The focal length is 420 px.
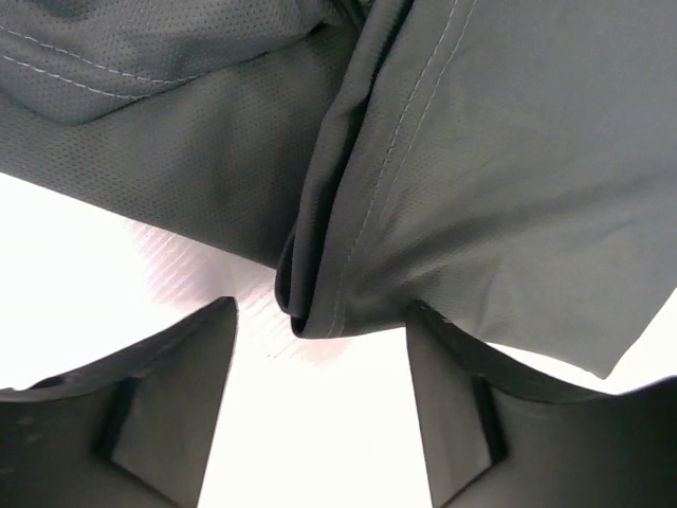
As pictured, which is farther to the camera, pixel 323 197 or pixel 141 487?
pixel 323 197

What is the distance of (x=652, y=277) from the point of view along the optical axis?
17.6 centimetres

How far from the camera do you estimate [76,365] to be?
146 millimetres

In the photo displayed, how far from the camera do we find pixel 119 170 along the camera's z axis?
0.120m

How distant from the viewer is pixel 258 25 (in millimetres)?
101

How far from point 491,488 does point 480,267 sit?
0.313ft

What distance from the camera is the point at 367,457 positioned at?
20.6cm

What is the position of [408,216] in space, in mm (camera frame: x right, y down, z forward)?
(25, -15, 137)

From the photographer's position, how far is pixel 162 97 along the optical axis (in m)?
0.118

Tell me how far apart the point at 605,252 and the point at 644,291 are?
0.101ft

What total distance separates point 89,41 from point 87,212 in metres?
0.050

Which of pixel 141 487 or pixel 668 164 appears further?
pixel 668 164

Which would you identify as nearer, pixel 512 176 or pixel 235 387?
pixel 512 176

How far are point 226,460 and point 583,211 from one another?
0.181 metres

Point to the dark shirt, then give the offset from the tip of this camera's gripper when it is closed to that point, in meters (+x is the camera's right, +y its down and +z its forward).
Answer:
[509, 192], offset (0.068, -0.041, -0.002)

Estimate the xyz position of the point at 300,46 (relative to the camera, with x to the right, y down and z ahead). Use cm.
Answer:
(-1.0, -6.2, 11.9)

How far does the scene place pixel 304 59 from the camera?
0.396ft

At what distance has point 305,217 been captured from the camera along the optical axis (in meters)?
0.122
